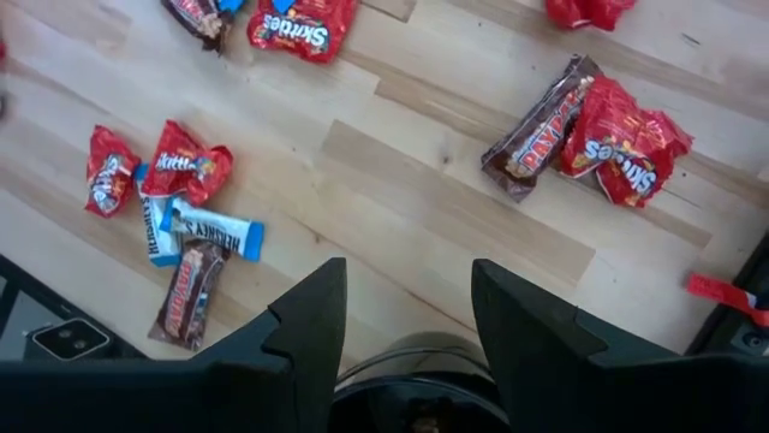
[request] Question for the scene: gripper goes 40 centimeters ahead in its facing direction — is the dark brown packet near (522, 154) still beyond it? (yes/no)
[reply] no
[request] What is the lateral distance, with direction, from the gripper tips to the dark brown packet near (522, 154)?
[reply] 3.3 inches to the right
